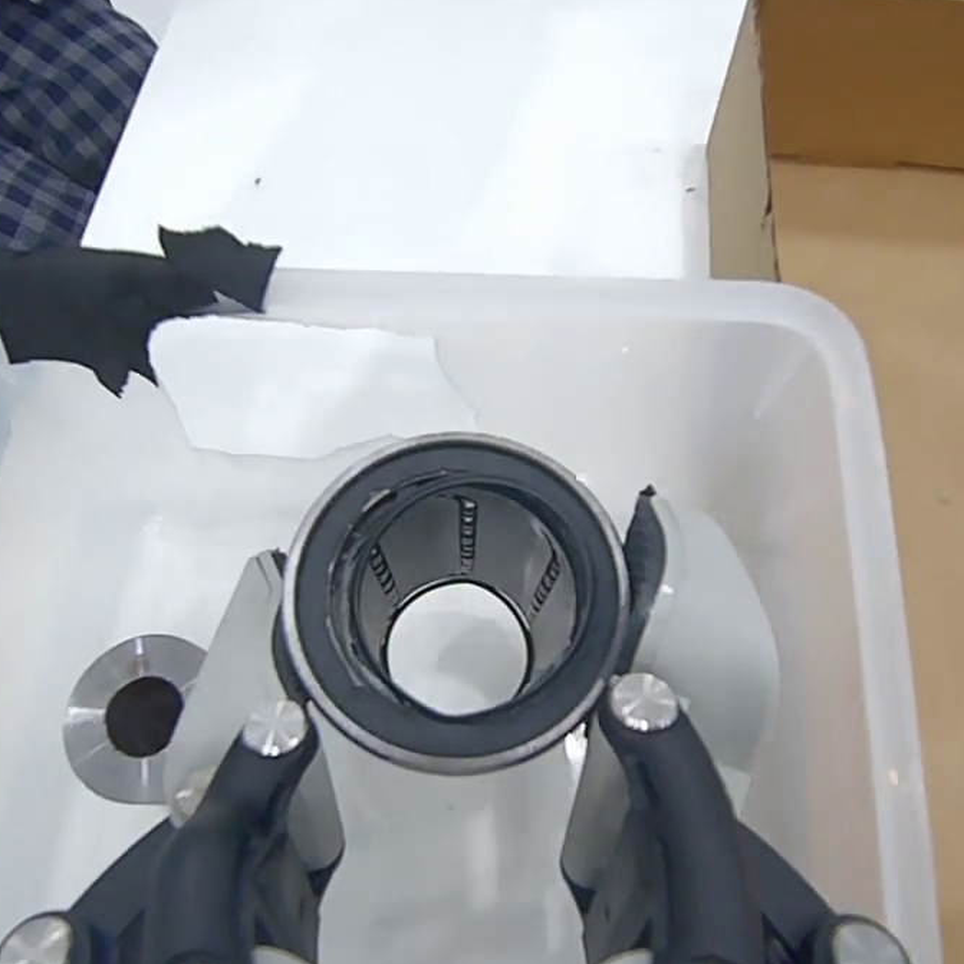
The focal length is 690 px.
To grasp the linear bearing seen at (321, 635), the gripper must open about 5 centimetres.
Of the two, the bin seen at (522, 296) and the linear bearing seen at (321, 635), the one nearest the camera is the linear bearing.
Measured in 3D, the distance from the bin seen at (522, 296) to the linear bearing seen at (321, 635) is 8 centimetres.
